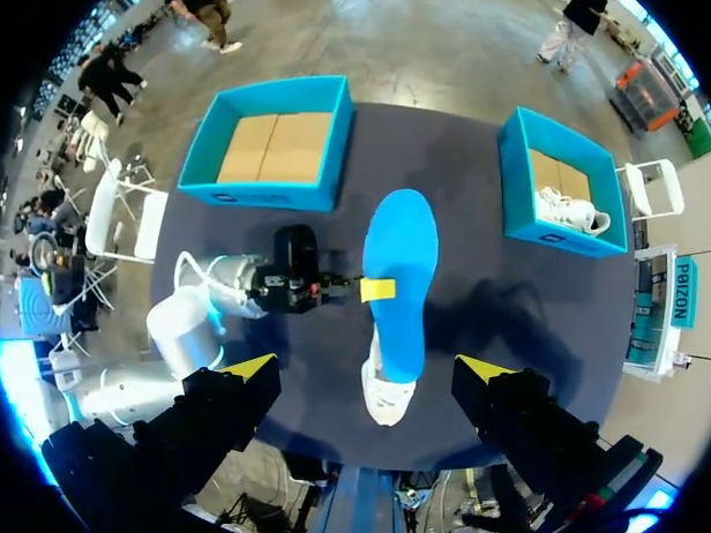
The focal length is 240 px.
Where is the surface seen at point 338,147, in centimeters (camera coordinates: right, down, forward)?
(-3.9, -26.2, 48.8)

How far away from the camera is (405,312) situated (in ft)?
0.931

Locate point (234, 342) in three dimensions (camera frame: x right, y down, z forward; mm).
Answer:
(-310, 190, 545)

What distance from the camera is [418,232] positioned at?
277 mm

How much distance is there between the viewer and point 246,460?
1238mm

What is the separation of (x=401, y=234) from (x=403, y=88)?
5.629 feet

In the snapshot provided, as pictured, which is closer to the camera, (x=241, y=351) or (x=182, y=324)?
(x=182, y=324)

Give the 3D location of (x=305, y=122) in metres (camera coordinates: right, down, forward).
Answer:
(-0.140, -0.390, 0.568)

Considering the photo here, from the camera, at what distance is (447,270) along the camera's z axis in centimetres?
50.8

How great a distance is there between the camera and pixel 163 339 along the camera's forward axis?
239mm

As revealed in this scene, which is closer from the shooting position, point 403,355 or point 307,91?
point 403,355

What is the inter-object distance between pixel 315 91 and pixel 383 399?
70.5 cm

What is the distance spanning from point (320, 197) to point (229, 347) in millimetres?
440

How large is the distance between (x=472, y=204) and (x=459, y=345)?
0.329m

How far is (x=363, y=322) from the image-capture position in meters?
0.517

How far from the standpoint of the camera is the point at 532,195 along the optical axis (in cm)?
36.5

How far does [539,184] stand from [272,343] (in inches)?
31.74

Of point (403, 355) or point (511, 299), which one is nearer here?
point (403, 355)

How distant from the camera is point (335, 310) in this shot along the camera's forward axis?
1.724 ft

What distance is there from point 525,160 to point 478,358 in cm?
45.3

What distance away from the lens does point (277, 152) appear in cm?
56.9
